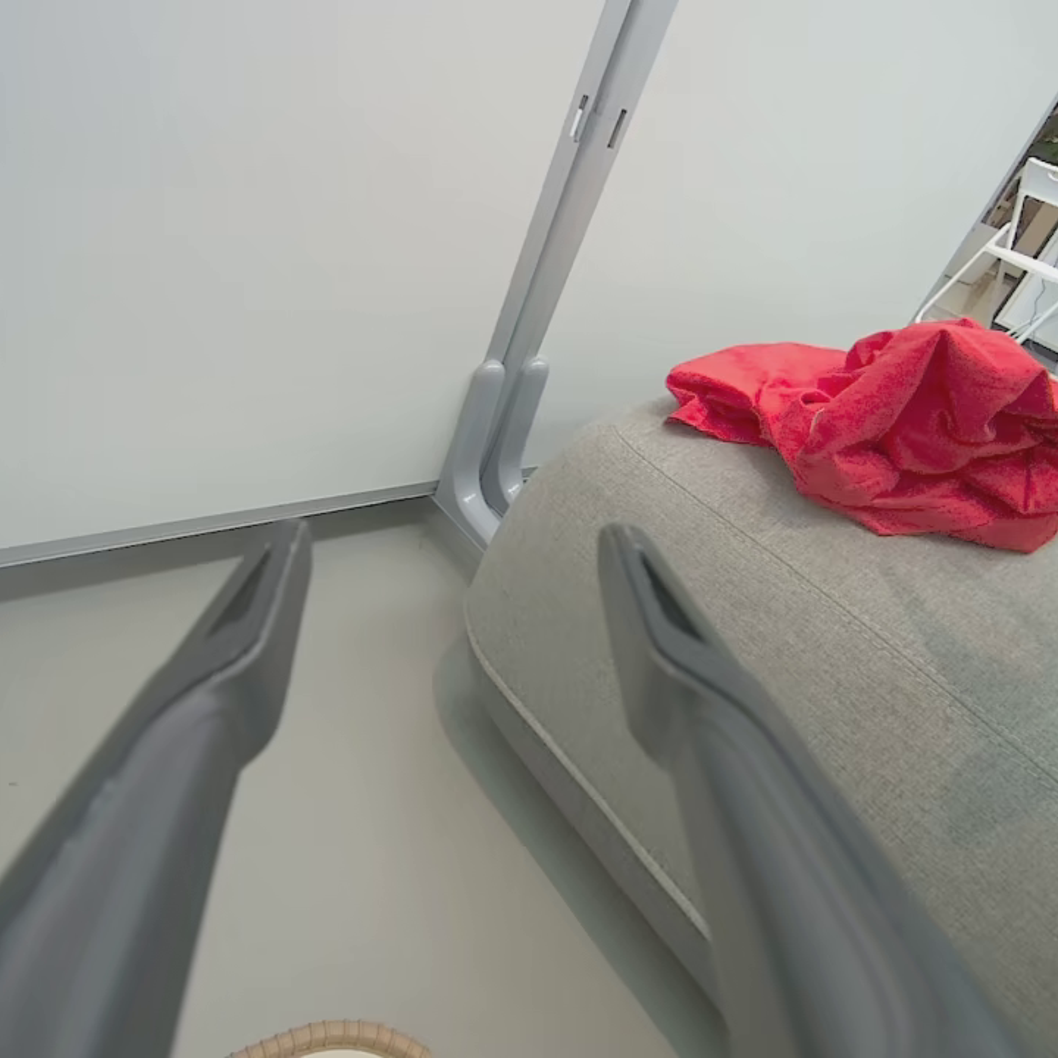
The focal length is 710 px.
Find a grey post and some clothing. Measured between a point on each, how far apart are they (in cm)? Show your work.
Grey post: at (535, 324), depth ≈ 77.4 cm
Clothing: at (902, 428), depth ≈ 40.1 cm
Offset in the image plane ≈ 21.9 cm
Depth offset = 77.4 - 40.1 = 37.3 cm
Total distance = √(offset in the image plane² + depth offset²) = √(21.9² + 37.3²) = 43.3 cm
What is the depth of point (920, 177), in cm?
102.5
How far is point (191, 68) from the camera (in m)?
0.448
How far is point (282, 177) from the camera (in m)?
0.524
